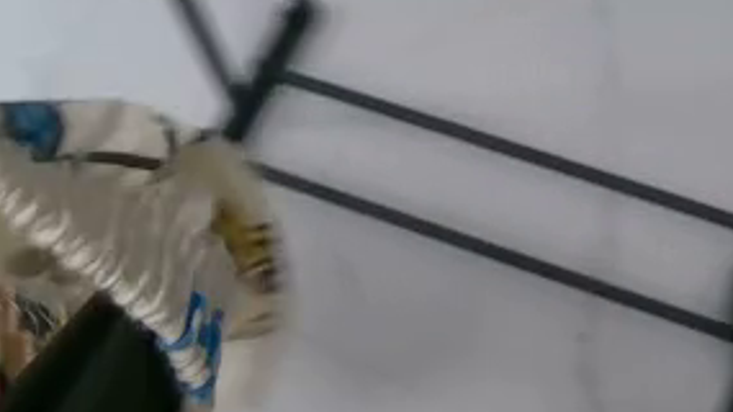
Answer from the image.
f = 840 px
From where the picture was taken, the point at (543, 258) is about 101.1 cm away.
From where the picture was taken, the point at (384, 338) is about 99.4 cm away.
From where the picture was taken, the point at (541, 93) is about 111.8 cm away.
